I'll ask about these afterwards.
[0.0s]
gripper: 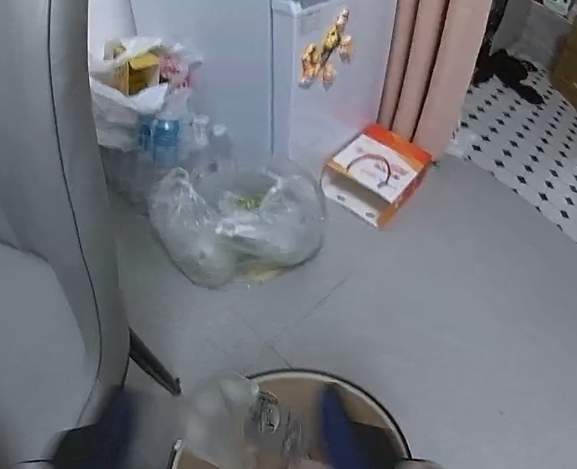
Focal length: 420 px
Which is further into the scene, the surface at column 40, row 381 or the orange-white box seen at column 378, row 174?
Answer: the orange-white box seen at column 378, row 174
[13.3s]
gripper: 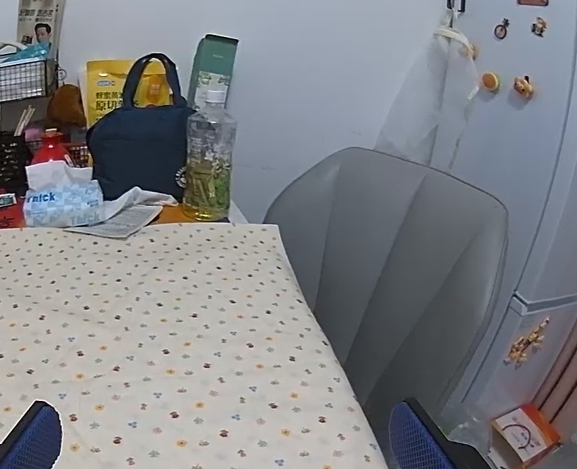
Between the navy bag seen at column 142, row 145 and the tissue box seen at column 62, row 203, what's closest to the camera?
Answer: the tissue box
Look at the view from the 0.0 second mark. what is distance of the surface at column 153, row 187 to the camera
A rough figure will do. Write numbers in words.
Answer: eighty-three centimetres
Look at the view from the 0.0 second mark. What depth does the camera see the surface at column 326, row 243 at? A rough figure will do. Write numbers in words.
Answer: one hundred five centimetres
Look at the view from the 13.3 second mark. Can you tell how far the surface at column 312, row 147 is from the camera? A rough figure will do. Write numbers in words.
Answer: one hundred twenty-two centimetres
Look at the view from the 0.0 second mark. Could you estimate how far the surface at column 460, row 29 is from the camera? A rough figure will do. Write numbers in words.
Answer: eighty-eight centimetres
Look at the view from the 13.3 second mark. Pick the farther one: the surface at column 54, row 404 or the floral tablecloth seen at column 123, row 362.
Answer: the floral tablecloth seen at column 123, row 362
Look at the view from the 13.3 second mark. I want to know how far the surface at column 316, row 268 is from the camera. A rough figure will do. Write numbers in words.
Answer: eighty-one centimetres
